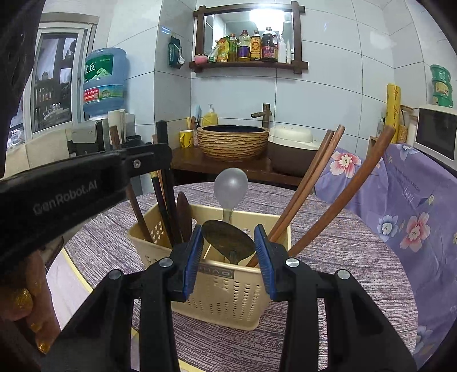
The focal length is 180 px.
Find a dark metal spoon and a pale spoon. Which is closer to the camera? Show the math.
Dark metal spoon: pixel (228, 238), depth ≈ 14.6 cm
Pale spoon: pixel (230, 187), depth ≈ 17.6 cm
Depths: 14.6 < 17.6
Closer: dark metal spoon
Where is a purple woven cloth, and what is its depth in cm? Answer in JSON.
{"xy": [342, 257], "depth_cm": 28.7}
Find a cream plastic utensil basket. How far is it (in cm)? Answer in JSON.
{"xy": [225, 289], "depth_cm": 13.4}
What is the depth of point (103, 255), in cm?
27.8
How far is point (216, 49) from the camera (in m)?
0.89
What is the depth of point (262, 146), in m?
0.83
